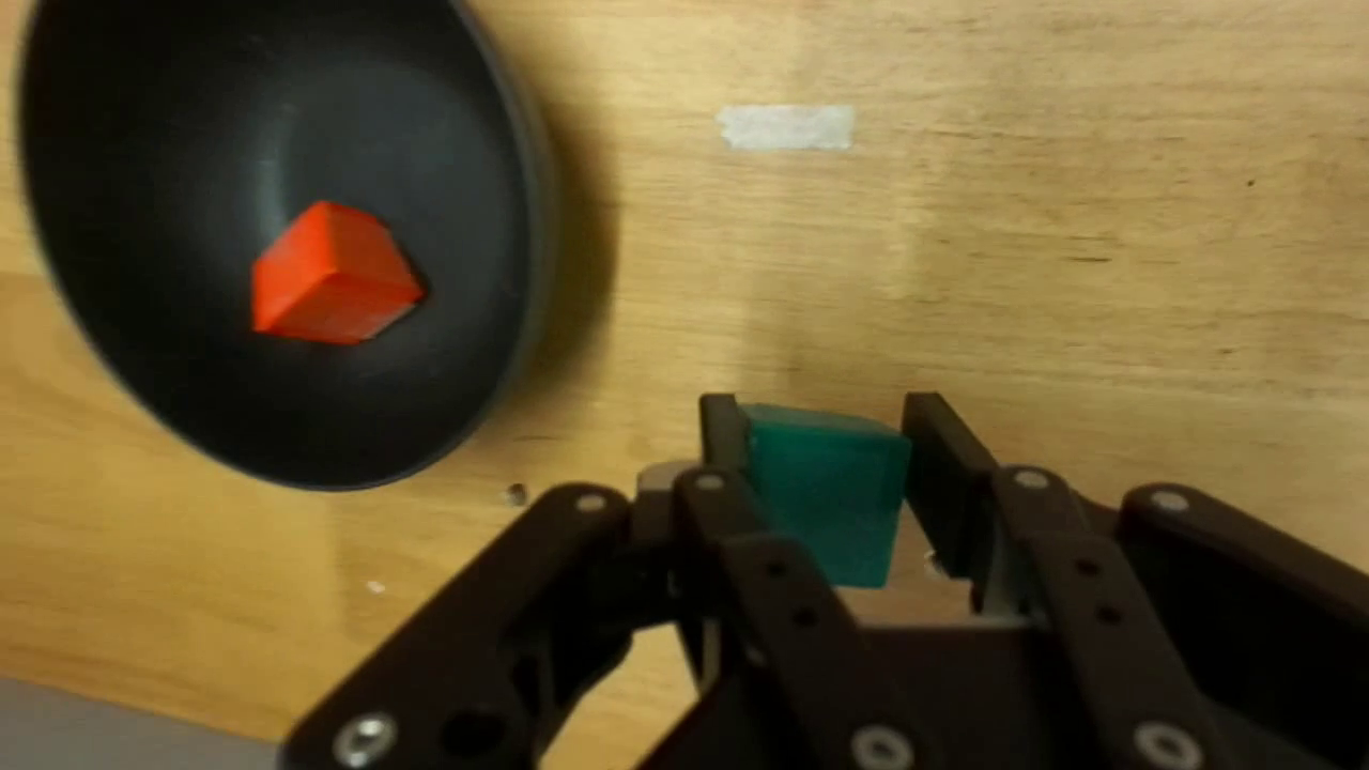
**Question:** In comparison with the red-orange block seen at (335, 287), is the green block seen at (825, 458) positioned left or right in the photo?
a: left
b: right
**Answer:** b

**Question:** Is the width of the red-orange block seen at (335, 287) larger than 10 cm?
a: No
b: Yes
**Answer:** a

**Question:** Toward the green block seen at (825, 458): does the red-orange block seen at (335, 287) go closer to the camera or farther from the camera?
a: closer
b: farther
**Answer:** a

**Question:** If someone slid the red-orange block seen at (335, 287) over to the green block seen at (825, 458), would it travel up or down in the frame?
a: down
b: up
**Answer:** a

